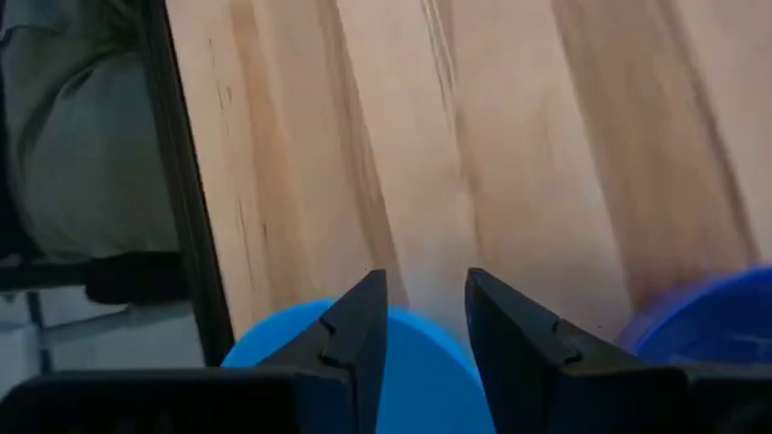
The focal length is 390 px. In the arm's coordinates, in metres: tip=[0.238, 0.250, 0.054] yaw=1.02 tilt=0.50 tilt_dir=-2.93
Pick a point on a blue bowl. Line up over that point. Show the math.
Blue bowl: pixel (706, 326)
Where the gripper would land: (469, 260)
Offset right in the picture ≈ 0.086 m
Offset up in the picture ≈ -0.021 m
Picture right, in the arm's axes = (cos(yaw), sin(yaw)) = (cos(1.02), sin(1.02)) = (0.523, 0.852)
Picture up, in the arm's axes = (-sin(yaw), cos(yaw)) = (-0.852, 0.523)
Move = offset right · picture right + offset up · picture up = 0.086 · (0.523, 0.852) + (-0.021) · (-0.852, 0.523) = (0.063, 0.062) m
Target = tip + move = (0.238, 0.250) + (0.063, 0.062) = (0.301, 0.312) m
Distance to move = √(0.063² + 0.062²) = 0.088 m
Lined up already (within 0.02 m)? 0.088 ≥ 0.02, so no
